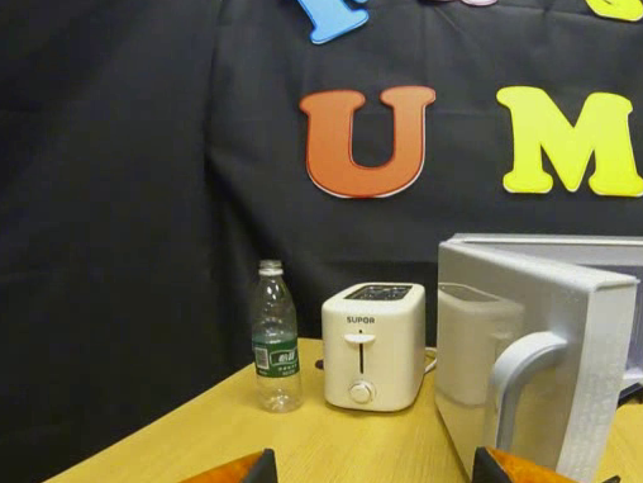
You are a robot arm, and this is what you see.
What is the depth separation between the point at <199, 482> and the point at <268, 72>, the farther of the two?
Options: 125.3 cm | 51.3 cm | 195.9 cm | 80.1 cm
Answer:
80.1 cm
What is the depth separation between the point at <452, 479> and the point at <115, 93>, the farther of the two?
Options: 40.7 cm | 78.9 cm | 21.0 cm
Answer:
40.7 cm
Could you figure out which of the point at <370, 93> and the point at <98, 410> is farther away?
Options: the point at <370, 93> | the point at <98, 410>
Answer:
the point at <370, 93>
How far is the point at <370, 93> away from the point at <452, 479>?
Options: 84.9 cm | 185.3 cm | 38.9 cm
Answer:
84.9 cm
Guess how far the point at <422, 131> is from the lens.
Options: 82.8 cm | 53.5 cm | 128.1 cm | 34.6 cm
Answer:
82.8 cm
